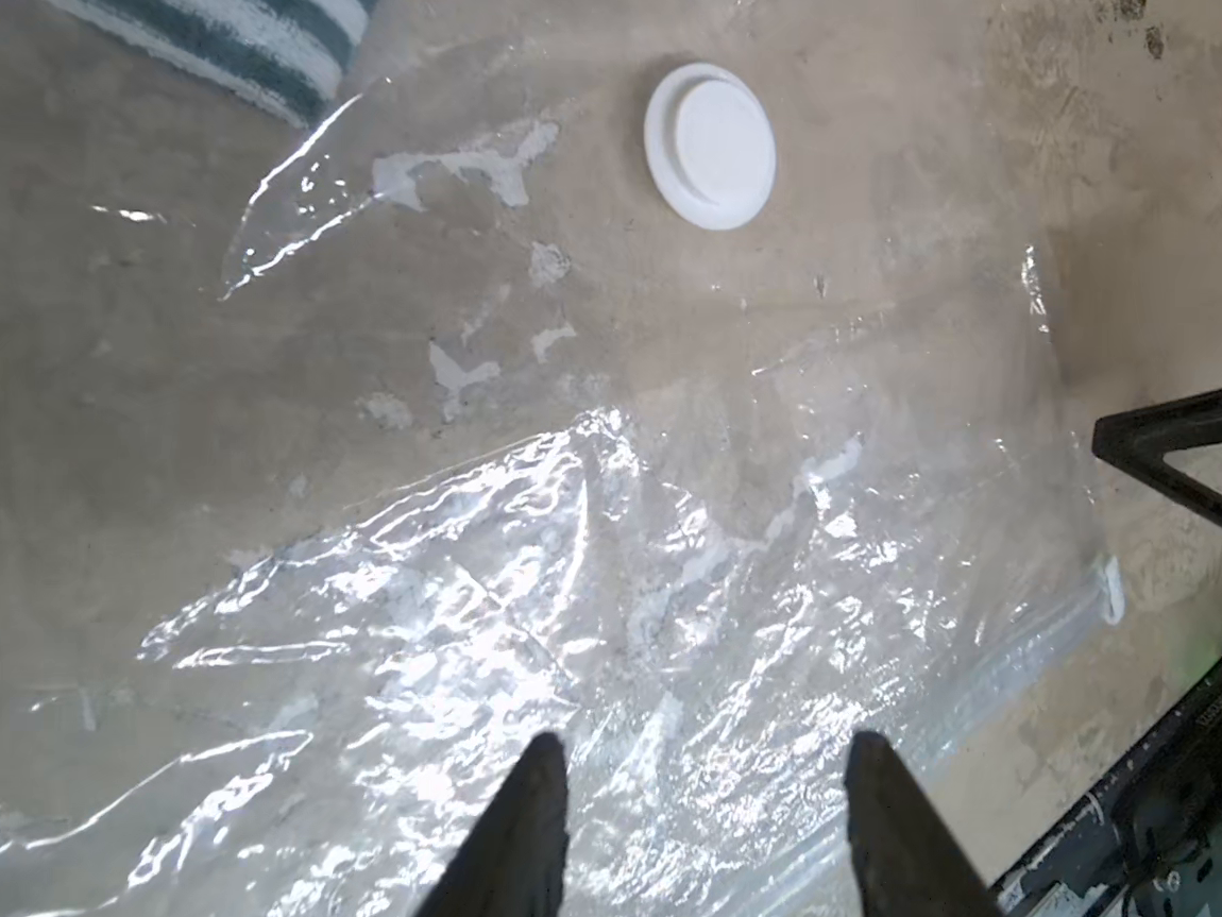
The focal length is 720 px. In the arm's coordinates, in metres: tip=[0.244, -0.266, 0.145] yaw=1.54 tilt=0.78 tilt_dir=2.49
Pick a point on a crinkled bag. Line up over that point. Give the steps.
Crinkled bag: at (587, 575)
Going straight down, the gripper lands at: (489, 610)
Error right in the picture ~ 0.031 m
Error up in the picture ~ 0.008 m
Picture right, in the arm's axes = (cos(yaw), sin(yaw)) = (cos(1.54), sin(1.54)) = (0.031, 1.000)
Picture up, in the arm's axes = (-sin(yaw), cos(yaw)) = (-1.000, 0.031)
Move = error right * picture right + error up * picture up = 0.031 * (0.031, 1.000) + 0.008 * (-1.000, 0.031) = (-0.007, 0.031) m
New position = tip + move = (0.244, -0.266) + (-0.007, 0.031) = (0.237, -0.235) m
Length of the move = sqrt((-0.007)**2 + 0.031**2) = 0.032 m
Lined up before moving (within 0.02 m)? 0.032 >= 0.02, so no
